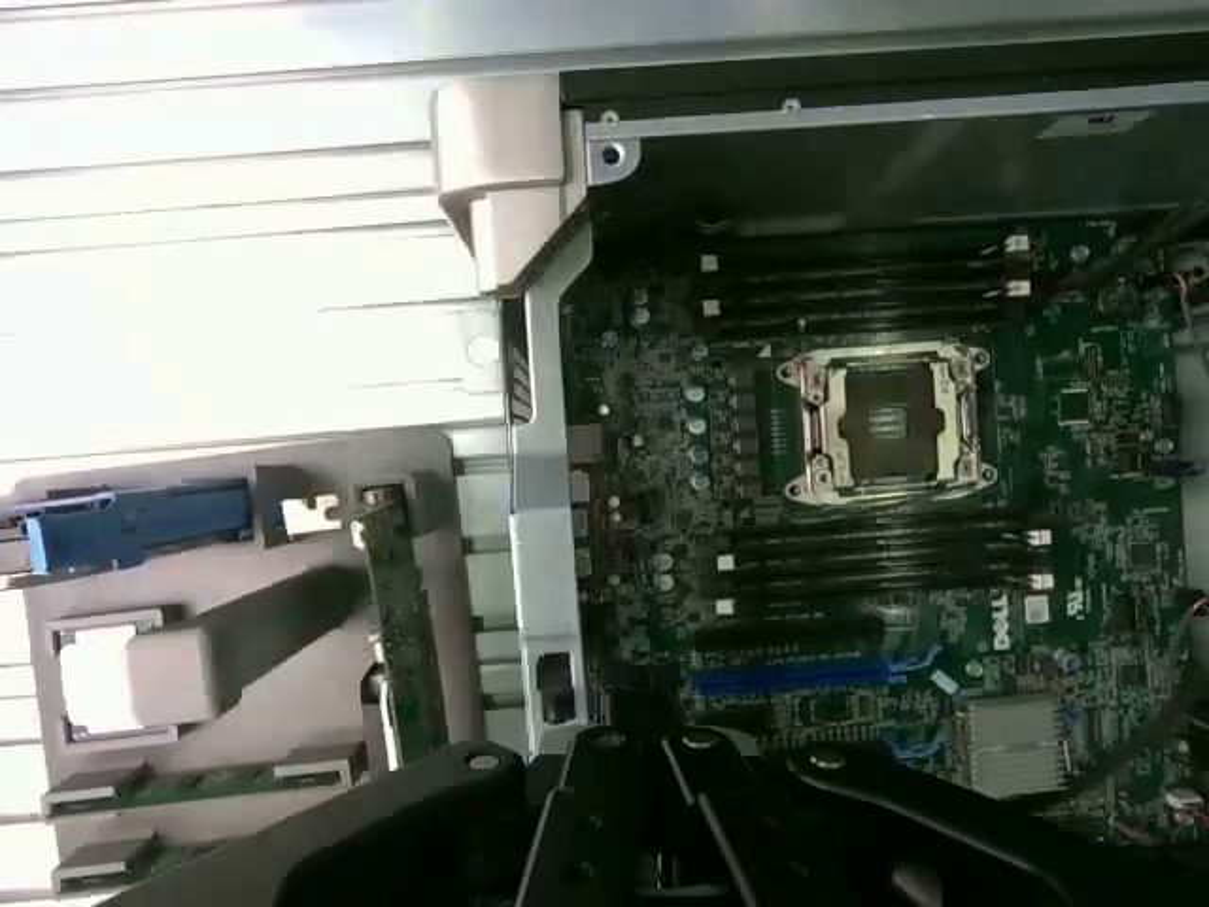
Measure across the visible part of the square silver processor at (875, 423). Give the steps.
Real size ≈ 8.2 cm
Opposite edges: (803, 429), (975, 417)
Apparent size = √((975 - 803)² + (429 - 417)²) = 172 px
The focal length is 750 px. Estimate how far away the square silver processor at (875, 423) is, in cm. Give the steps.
Depth = focal length × real size / apparent size = 750 × 8.2 / 172 = 35.8 cm
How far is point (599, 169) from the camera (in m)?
0.21
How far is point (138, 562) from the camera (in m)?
0.25
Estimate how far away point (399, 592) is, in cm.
30.8
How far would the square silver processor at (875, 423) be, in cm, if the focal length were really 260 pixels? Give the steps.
Depth = focal length × real size / apparent size = 260 × 8.2 / 172 = 12.4 cm
